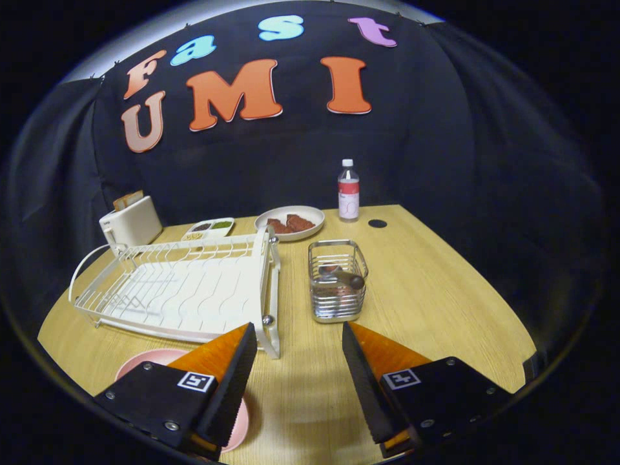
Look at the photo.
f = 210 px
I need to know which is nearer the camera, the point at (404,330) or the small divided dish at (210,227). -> the point at (404,330)
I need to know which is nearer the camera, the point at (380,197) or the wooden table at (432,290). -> the wooden table at (432,290)
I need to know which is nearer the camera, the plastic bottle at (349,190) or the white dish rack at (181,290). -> the white dish rack
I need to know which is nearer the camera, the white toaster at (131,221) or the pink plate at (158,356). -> the pink plate
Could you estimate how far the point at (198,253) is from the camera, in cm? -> about 45.7 cm
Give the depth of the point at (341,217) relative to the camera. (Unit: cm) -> about 58.2 cm
